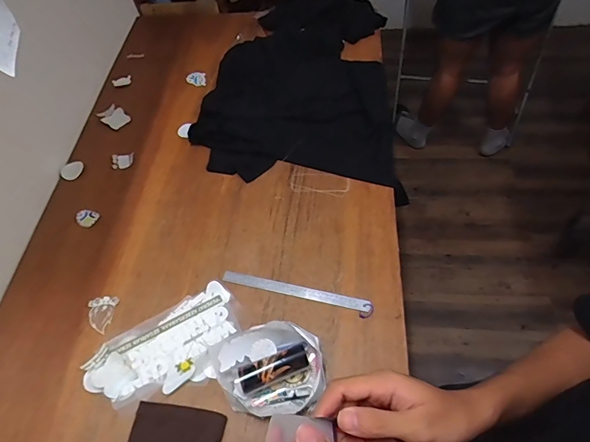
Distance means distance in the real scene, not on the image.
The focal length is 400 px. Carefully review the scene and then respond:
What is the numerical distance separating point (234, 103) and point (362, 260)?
622mm

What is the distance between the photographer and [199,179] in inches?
43.30

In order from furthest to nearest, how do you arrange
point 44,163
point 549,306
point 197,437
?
point 549,306 > point 44,163 > point 197,437

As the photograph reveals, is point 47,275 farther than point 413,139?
No

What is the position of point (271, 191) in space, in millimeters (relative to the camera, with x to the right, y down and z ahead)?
(-59, -75, 1053)

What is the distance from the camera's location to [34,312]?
0.934 m

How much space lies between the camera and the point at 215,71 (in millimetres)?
1352

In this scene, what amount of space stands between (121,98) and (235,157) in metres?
0.457

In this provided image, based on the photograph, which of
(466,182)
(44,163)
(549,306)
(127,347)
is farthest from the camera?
(466,182)

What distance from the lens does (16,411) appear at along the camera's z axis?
801mm

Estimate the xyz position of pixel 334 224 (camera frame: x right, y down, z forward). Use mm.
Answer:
(98, 8, 991)

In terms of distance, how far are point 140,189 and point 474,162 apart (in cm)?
169.9

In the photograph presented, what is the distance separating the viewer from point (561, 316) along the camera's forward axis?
162.7 cm

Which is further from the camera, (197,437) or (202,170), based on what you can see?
(202,170)

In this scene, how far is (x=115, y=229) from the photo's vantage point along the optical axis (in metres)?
1.037

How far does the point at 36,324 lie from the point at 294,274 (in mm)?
584

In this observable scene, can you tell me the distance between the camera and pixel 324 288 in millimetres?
895

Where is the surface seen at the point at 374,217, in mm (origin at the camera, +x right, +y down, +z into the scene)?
(195, -7, 978)

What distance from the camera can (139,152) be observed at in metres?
1.175

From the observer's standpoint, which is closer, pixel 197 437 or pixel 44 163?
pixel 197 437

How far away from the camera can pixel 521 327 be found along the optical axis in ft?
5.307

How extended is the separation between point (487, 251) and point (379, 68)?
998mm

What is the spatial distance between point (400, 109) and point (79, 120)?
5.235ft
